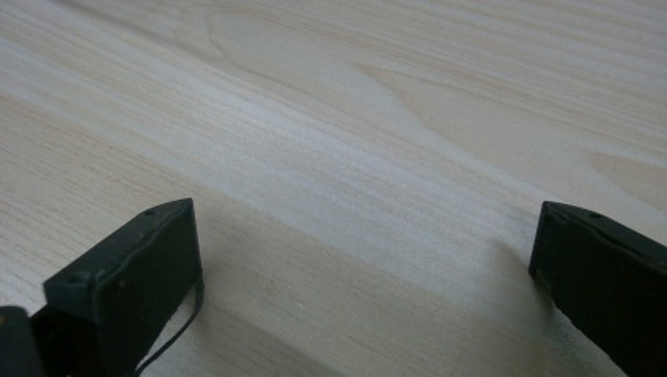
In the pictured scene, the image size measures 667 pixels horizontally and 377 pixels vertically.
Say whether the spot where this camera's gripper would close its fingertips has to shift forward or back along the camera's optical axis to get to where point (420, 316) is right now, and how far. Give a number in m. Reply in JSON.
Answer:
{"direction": "back", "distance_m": 0.021}

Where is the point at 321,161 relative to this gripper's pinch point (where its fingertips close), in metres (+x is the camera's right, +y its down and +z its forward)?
(-0.013, -0.016, 0.002)

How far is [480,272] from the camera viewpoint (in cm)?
9.7

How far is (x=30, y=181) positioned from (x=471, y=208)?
0.467 ft

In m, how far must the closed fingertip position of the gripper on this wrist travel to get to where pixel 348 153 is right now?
0.019

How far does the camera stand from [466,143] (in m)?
0.117

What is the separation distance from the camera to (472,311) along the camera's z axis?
9.2cm

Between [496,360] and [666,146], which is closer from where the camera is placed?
[496,360]

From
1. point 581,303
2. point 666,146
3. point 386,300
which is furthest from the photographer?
point 666,146

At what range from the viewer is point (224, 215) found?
0.346 feet

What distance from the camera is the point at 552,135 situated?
0.388 feet

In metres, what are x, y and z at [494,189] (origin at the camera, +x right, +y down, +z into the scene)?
(0.052, 0.000, 0.109)

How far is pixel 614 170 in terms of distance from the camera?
0.366 ft

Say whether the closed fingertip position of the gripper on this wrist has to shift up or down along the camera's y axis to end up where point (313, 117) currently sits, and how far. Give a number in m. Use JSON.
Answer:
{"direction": "up", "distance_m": 0.032}

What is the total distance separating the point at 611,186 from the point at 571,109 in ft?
0.104

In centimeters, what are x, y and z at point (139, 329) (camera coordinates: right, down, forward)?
(-3.5, 2.5, 6.1)

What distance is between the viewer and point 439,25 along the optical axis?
144mm

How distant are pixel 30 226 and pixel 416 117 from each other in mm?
129

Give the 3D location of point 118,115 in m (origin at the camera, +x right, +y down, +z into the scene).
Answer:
(-0.078, -0.027, 0.124)

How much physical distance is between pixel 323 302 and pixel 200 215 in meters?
0.046

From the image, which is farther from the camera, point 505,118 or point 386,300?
point 505,118

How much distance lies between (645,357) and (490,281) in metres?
0.038

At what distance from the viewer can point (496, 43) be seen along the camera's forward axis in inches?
5.49

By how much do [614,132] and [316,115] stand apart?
10.4cm

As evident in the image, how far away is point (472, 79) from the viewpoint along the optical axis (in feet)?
0.428

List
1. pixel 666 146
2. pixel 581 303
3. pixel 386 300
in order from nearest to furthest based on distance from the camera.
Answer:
pixel 581 303
pixel 386 300
pixel 666 146

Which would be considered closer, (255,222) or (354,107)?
(255,222)
